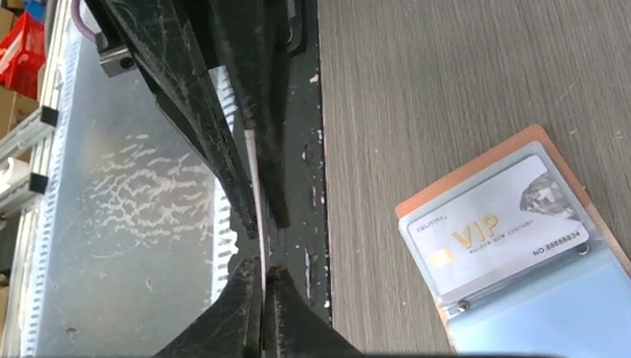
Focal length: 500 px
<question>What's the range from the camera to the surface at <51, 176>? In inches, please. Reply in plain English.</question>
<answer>The surface at <51, 176> is at a depth of 28.5 inches.</answer>
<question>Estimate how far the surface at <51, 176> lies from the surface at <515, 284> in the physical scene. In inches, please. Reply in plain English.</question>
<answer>distance from the surface at <515, 284> to the surface at <51, 176> is roughly 26.5 inches</answer>
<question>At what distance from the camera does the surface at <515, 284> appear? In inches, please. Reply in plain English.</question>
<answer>The z-distance from the camera to the surface at <515, 284> is 11.2 inches.</answer>
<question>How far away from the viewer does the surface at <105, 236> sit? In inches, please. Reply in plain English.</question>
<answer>The z-distance from the camera to the surface at <105, 236> is 22.6 inches.</answer>
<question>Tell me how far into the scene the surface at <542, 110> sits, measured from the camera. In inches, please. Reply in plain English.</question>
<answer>The surface at <542, 110> is at a depth of 12.5 inches.</answer>
